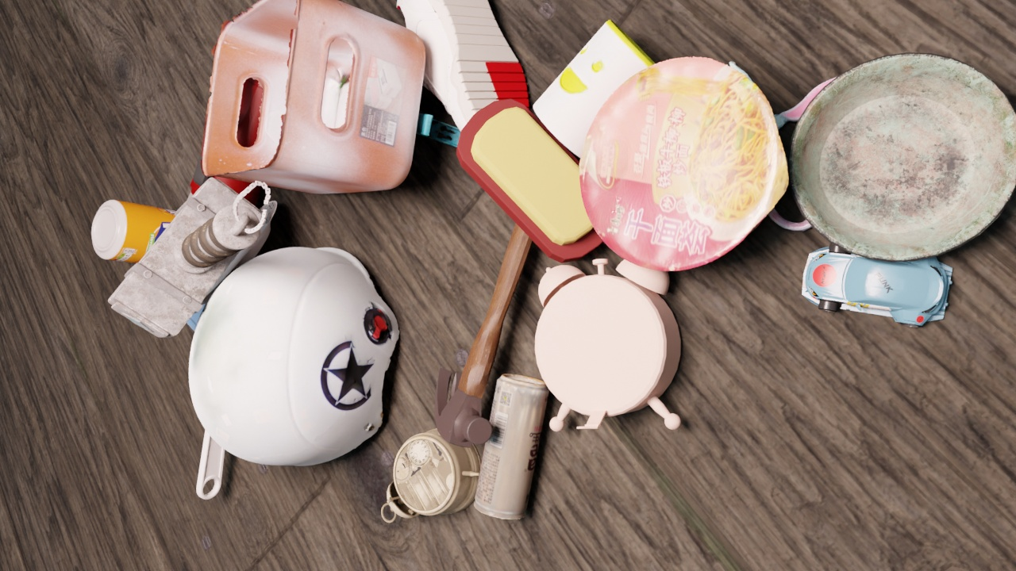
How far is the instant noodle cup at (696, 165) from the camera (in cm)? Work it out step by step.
Opposite edges: (683, 57), (683, 270)
Physical size ≈ 18.6 cm
Size in the image = 270 - 57 = 213 px
Focal length ≈ 730 px
Distance from the camera = focal length × physical size / size in the image = 730 × 18.6 / 213 = 63.7 cm
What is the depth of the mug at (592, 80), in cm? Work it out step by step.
Opposite edges: (633, 42), (552, 134)
Physical size ≈ 11.7 cm
Size in the image = √((633 - 552)² + (134 - 42)²) = 123 px
Distance from the camera = focal length × physical size / size in the image = 730 × 11.7 / 123 = 69.4 cm
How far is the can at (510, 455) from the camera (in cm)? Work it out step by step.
Opposite edges: (524, 376), (497, 518)
Physical size ≈ 14.5 cm
Size in the image = √((524 - 497)² + (518 - 376)²) = 145 px
Distance from the camera = focal length × physical size / size in the image = 730 × 14.5 / 145 = 73.0 cm
